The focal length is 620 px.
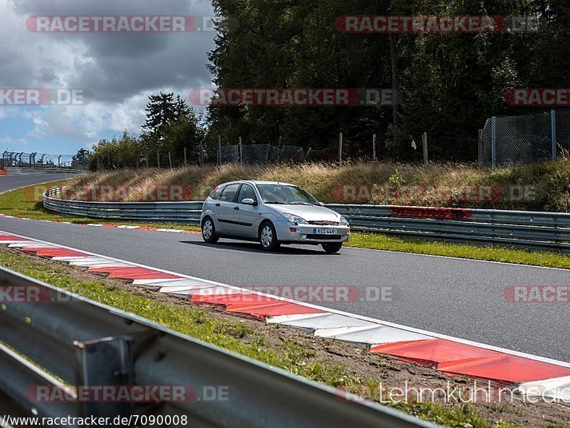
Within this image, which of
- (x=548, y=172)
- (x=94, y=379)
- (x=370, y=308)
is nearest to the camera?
(x=94, y=379)

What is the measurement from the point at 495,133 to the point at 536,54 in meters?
8.46

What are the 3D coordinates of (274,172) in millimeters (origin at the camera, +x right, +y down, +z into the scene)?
(-497, -1897, 28586)

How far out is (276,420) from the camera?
5.94 ft

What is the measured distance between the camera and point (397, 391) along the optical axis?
430 centimetres

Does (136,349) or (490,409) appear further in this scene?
(490,409)

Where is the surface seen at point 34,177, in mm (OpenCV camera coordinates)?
(-26148, -3809, 65246)

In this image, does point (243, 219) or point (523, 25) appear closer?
point (243, 219)

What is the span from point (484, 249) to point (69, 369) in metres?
12.3

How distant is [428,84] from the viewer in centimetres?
3107

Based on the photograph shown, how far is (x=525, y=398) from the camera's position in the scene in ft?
13.7

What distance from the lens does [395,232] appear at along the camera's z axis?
1659 centimetres

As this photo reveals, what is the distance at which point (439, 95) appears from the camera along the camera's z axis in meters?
28.0

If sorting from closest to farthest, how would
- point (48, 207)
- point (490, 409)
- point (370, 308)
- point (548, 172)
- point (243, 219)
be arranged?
point (490, 409)
point (370, 308)
point (243, 219)
point (548, 172)
point (48, 207)

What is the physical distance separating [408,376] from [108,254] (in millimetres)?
9082

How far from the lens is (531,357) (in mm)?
5191

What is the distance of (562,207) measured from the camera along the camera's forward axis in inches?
630

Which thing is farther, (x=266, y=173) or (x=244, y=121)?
(x=244, y=121)

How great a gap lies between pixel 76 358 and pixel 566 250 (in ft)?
41.4

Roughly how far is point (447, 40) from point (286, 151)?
32.1 ft

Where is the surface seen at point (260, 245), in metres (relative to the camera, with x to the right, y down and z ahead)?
(-0.58, 0.75, 14.66)

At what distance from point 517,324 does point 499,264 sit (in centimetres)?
516

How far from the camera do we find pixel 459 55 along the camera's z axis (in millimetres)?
26446
